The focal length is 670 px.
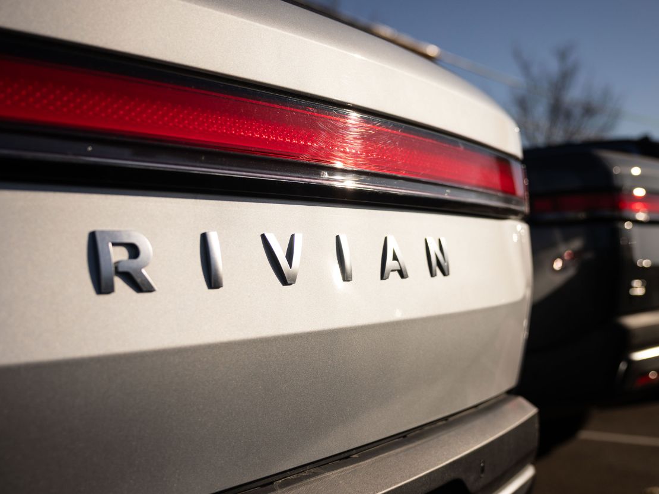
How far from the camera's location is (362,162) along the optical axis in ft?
3.83

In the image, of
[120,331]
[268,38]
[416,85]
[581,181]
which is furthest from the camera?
[581,181]

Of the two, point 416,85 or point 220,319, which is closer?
point 220,319

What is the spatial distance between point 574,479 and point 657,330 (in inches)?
36.6

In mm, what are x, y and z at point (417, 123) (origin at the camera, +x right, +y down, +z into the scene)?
(172, -243, 1296)

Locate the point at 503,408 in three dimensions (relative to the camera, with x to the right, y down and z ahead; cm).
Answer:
(43, 40, 162)

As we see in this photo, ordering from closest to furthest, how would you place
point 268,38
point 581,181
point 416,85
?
point 268,38, point 416,85, point 581,181

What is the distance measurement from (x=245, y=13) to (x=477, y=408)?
3.33 ft

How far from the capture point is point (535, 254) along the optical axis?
2.96 m

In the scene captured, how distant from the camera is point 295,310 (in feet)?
3.41

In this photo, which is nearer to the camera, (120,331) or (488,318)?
(120,331)

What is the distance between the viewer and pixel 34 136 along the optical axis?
0.82 metres

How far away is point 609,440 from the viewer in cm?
391

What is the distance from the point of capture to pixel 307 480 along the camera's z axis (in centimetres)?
109

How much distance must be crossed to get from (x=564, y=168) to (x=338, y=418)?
2218 mm

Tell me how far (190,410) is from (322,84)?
0.56 meters

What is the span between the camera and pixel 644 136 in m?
3.59

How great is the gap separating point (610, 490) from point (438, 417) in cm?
219

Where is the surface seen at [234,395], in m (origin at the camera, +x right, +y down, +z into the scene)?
(-0.14, 0.22, 0.98)

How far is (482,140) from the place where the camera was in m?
1.51

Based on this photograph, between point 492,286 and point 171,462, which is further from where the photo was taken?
point 492,286

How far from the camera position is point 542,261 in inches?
116

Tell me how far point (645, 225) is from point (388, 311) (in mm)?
2154
